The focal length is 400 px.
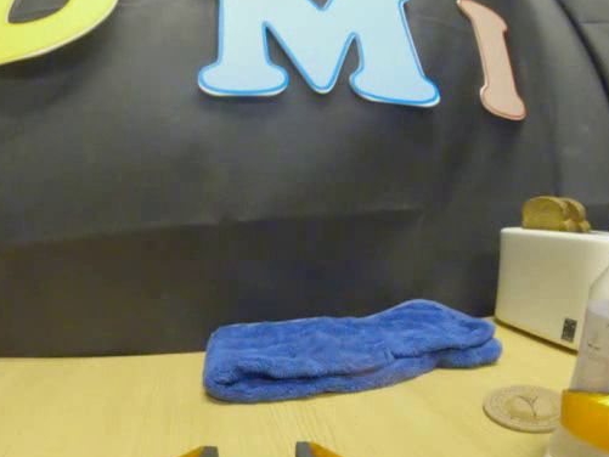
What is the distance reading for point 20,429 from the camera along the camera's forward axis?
0.807 ft

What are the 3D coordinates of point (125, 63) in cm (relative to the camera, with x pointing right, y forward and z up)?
(-23.6, 45.6, 27.0)

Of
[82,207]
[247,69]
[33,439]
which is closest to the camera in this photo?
[33,439]

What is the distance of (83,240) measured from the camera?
0.445 m

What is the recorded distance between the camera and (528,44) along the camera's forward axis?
66.1 cm

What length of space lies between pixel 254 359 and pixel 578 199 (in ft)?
2.545

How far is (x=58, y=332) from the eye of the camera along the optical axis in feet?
1.452

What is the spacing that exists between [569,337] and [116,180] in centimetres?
63.8

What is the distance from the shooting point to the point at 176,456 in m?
0.246

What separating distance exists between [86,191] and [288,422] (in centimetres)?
39.7

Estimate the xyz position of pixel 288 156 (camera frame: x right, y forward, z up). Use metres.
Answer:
(-0.020, 0.525, 0.113)

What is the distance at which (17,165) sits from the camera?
0.412 meters

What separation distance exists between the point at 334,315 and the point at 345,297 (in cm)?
3.5

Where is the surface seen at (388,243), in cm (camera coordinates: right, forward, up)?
(12.8, 58.0, -2.4)

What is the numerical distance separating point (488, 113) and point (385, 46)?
22.6cm

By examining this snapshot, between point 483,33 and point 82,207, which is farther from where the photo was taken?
point 483,33

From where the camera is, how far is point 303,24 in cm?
52.7

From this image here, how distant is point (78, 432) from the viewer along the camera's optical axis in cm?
26.3

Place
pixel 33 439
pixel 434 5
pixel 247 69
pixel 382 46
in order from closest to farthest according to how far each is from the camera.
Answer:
pixel 33 439 < pixel 247 69 < pixel 382 46 < pixel 434 5

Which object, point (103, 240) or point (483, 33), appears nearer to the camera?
point (103, 240)

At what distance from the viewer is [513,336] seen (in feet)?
1.656

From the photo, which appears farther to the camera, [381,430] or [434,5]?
[434,5]

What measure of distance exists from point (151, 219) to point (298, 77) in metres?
0.308
